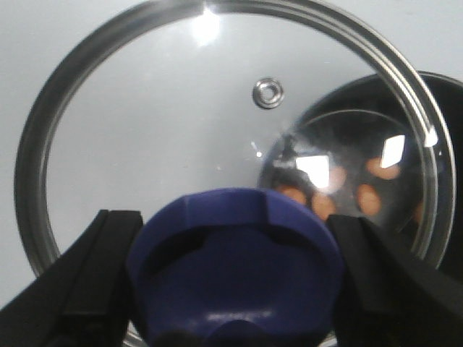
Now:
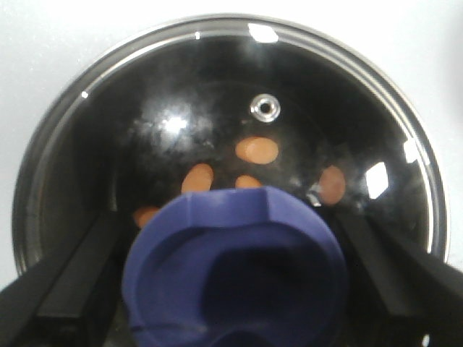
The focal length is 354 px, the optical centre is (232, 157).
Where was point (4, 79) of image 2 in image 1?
[208, 79]
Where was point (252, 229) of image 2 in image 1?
moved
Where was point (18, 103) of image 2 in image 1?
[213, 97]
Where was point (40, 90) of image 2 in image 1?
[231, 92]
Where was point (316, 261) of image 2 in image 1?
on the gripper
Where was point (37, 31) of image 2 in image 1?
[241, 52]
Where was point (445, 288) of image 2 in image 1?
on the gripper
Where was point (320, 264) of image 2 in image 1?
on the gripper
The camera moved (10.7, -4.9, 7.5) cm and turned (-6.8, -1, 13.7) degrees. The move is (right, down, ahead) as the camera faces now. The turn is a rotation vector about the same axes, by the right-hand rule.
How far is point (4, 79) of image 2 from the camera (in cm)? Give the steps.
Same point in image 1: (208, 79)
Lens distortion: small
With the camera's turn undone = (208, 79) rotated by (6.8, 1, -13.7) degrees = (190, 42)
Shift in x = 190 − 4 = 186 px
Pixels from centre = 190 − 232 = -42 px
Depth = (focal length × move right − pixels from centre × move ahead) ÷ shift = (354 × 10.7 − (-42) × 7.5) ÷ 186 = (3787.8 − (-315)) ÷ 186 = 4102.8 ÷ 186 = 22.1 cm
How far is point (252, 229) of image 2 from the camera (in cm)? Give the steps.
Same point in image 1: it moved, so can't triangulate
Depth ≈ 8.4 cm
